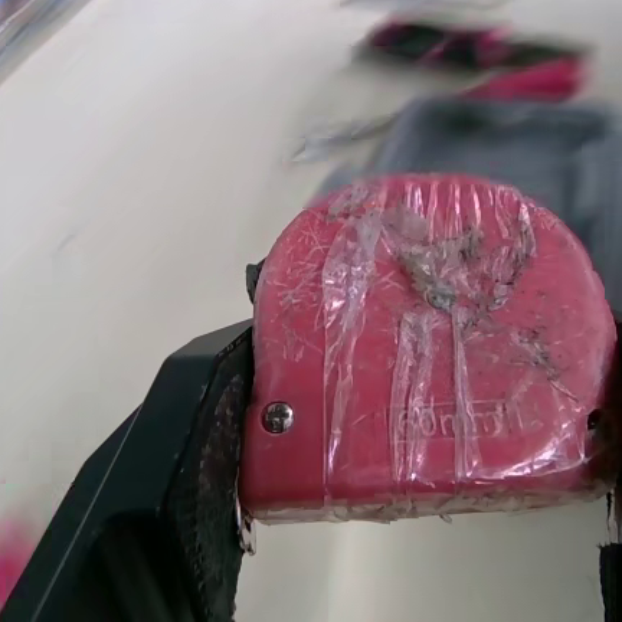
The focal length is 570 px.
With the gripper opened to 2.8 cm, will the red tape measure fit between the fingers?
no
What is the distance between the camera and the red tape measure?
8.1 cm
